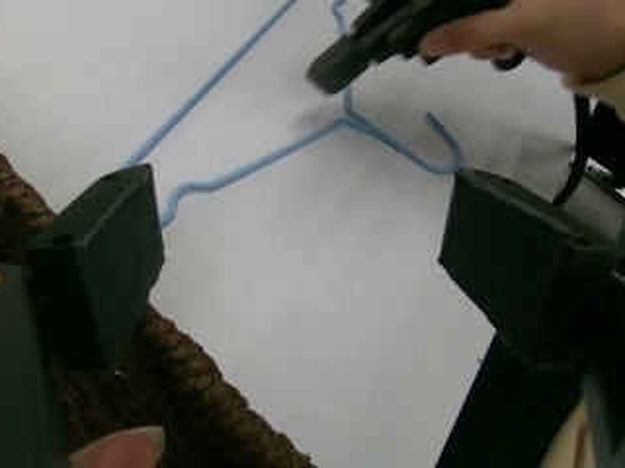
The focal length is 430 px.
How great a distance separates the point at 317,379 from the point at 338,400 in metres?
0.02

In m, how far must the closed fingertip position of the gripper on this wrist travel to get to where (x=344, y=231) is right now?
0.18

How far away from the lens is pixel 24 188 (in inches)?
4.07

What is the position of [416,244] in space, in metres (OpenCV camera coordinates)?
(0.071, 0.007, 0.297)

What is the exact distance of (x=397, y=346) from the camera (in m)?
0.25

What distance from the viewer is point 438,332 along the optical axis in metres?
0.27

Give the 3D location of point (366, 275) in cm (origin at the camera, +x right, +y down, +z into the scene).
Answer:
(3.3, 2.6, 27.0)

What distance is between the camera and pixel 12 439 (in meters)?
0.04

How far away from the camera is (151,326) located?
0.09 metres

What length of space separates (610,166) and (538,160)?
4.048 feet

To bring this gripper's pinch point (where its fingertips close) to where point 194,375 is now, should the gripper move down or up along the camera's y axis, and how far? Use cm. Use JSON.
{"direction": "down", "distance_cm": 3.7}

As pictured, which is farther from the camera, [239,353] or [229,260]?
[229,260]

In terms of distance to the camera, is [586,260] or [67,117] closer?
[586,260]

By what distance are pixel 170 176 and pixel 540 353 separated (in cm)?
22.5

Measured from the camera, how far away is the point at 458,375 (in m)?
0.26

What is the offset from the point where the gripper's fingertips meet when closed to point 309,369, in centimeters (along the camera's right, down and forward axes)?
(0.2, 7.7, 12.0)

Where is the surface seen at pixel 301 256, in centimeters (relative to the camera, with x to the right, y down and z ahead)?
(-0.7, 1.4, 26.2)

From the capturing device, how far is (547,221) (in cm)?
8.1

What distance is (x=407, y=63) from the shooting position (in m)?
0.41

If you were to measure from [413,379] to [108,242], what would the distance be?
209mm

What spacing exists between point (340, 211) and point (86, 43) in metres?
0.22

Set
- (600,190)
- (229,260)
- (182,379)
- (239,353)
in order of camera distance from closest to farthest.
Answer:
(182,379)
(239,353)
(229,260)
(600,190)

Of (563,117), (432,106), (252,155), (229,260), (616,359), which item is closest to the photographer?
(616,359)

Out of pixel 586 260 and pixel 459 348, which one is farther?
pixel 459 348

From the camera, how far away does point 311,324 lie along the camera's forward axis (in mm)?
241

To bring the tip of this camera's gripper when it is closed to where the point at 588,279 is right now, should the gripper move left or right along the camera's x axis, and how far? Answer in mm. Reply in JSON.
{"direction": "right", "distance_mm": 53}
